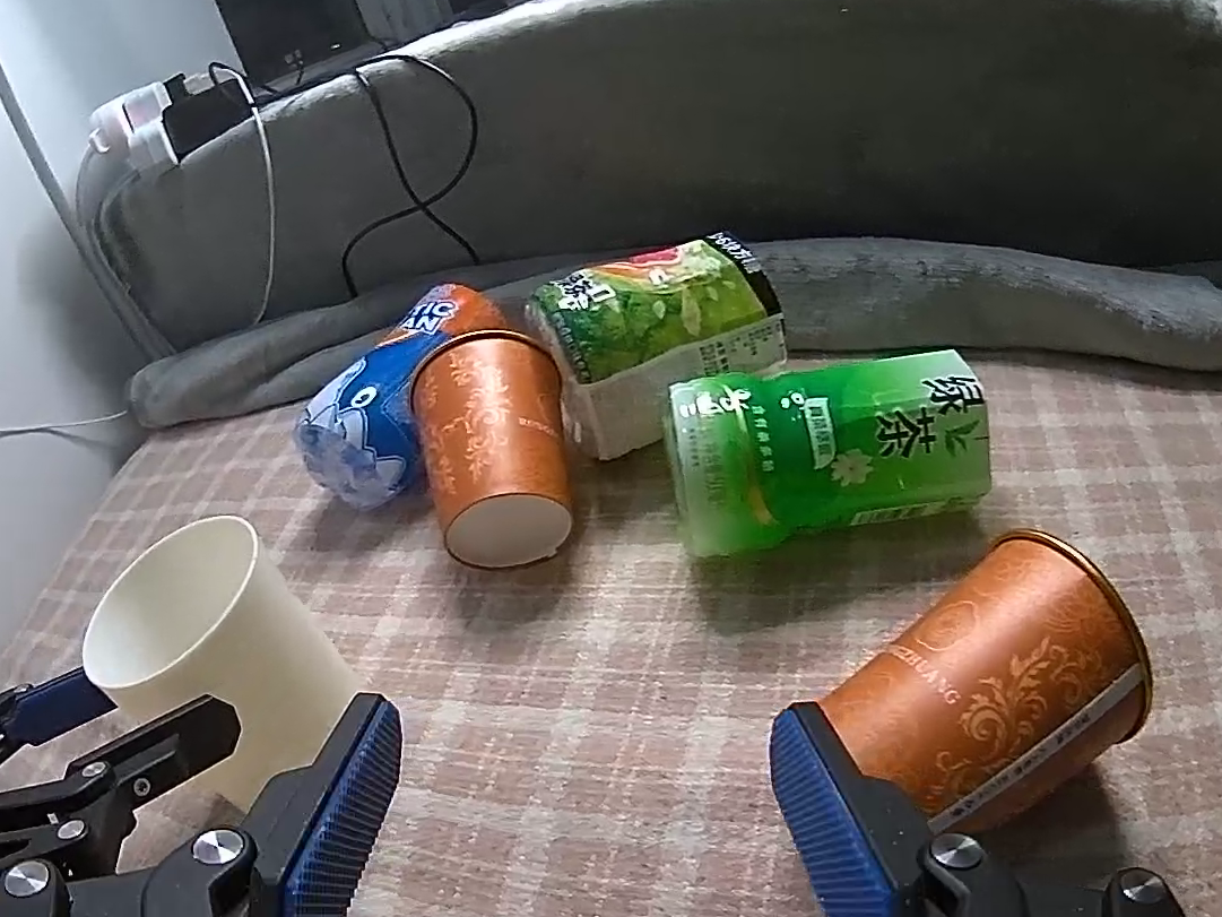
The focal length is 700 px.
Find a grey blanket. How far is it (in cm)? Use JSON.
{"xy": [866, 295], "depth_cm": 31.2}
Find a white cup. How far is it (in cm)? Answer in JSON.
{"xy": [188, 580], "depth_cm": 22.8}
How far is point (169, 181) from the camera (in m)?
0.415
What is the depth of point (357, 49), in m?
0.887
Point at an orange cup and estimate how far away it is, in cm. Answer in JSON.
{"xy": [483, 391], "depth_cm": 27.9}
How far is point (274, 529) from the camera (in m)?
0.369
